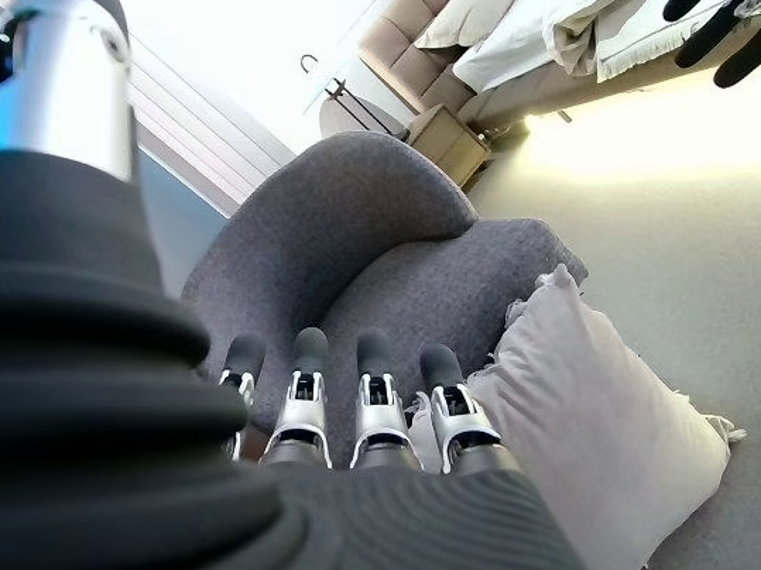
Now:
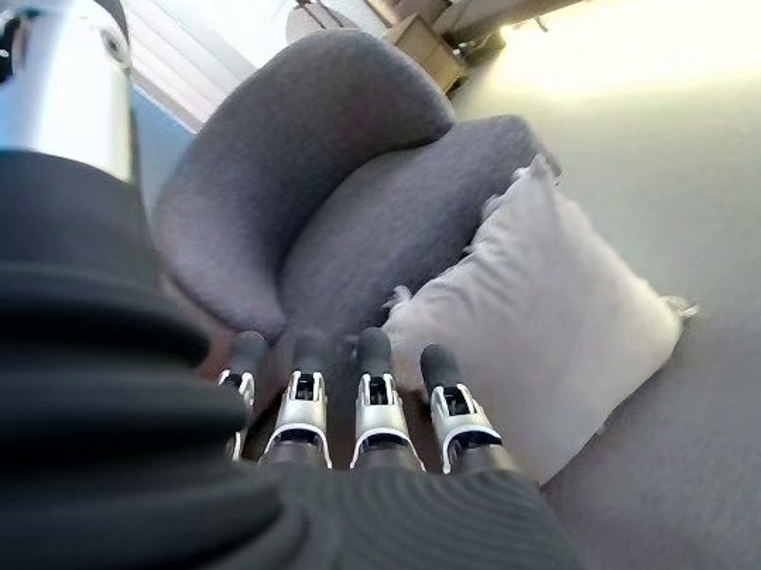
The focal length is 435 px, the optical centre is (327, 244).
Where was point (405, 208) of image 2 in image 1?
[427, 306]
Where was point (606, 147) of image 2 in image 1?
[637, 242]
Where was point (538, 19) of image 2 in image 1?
[561, 111]
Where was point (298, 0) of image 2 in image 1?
[331, 93]
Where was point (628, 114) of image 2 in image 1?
[658, 210]
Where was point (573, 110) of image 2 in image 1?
[601, 201]
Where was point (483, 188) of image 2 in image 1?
[505, 292]
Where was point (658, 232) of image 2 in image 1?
[698, 339]
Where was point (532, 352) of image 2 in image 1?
[565, 478]
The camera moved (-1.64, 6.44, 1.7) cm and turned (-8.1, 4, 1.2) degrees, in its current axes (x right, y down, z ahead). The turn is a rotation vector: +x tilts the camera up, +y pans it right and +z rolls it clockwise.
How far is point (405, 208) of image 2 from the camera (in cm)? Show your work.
Match in image 1: (427, 306)
Lens distortion: small
Without the rotation = (427, 306) rotated by (8.1, -4, -1.2) degrees = (395, 242)
Parallax in y = 242 - 208 = 34 px
Pixels from centre = 242 - 244 = -2 px
Depth = (focal length × move down - pixels from centre × move ahead) / parallax = (435 × 6.44 - (-2) × 1.7) / 34 = (2801.4 - (-3.4)) / 34 = 2804.8 / 34 = 82.5 cm
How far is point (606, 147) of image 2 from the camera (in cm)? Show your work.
Match in image 1: (637, 242)
Lens distortion: too large to triangulate
Depth ≈ 111.6 cm
